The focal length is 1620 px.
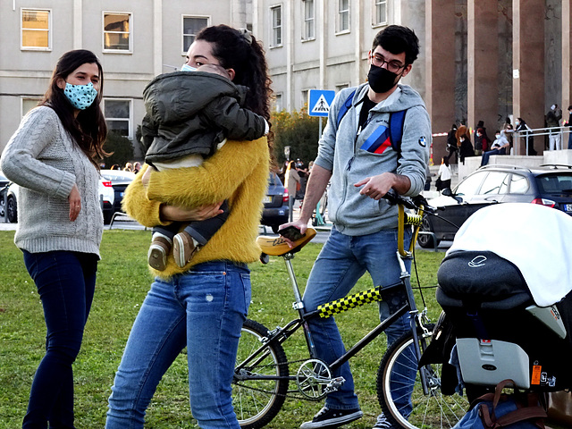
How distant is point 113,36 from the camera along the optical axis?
7907 cm

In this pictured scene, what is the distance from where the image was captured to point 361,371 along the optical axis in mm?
11643

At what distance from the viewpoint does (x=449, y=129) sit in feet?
206

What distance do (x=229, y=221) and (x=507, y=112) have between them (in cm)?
6219

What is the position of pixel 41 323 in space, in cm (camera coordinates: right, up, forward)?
(-228, -102, 1511)

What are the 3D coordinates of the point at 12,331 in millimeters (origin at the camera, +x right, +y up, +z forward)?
(-2430, -1035, 14401)

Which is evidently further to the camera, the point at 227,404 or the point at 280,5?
the point at 280,5

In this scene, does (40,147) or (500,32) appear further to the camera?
(500,32)

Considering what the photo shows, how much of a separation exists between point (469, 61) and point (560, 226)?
54046mm

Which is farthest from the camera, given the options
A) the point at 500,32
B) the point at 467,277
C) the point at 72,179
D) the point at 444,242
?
the point at 500,32

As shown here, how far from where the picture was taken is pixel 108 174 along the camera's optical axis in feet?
147

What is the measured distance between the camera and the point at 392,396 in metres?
8.77

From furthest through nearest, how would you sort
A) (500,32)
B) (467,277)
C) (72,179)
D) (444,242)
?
1. (500,32)
2. (444,242)
3. (72,179)
4. (467,277)

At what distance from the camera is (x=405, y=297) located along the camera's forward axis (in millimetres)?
8529

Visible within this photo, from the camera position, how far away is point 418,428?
28.5ft

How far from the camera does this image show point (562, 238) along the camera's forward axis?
5591 millimetres

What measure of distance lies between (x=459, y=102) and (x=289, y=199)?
29.6m

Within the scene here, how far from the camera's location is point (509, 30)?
221 feet

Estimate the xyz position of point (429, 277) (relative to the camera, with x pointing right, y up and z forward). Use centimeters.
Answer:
(187, -82, 2113)

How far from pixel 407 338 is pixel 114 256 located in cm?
1813

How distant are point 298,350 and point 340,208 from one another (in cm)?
164

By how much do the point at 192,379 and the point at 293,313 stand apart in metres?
10.5

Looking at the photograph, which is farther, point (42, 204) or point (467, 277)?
point (42, 204)
